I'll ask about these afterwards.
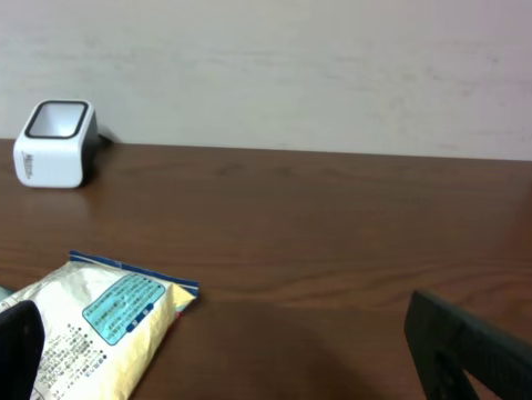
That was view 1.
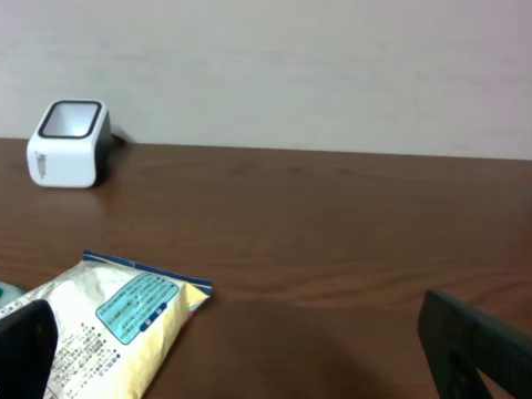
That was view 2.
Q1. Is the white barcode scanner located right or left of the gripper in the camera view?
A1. left

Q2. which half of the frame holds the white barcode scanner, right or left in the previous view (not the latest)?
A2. left

